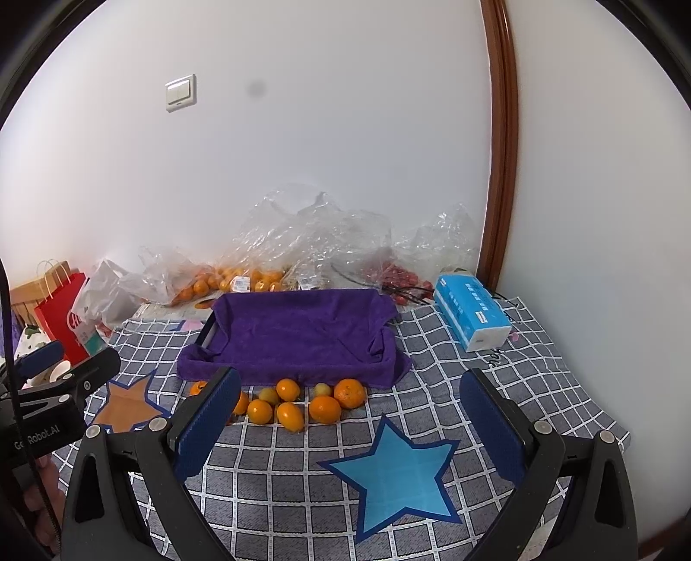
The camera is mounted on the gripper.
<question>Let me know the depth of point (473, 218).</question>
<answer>~651mm</answer>
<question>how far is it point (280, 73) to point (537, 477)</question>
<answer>~696mm</answer>
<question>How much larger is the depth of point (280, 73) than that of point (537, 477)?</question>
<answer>~384mm</answer>
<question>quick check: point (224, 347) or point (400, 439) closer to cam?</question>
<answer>Point (400, 439)</answer>
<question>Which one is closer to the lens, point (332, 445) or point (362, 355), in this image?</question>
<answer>Point (332, 445)</answer>
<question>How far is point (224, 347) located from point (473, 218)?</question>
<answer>~673mm</answer>
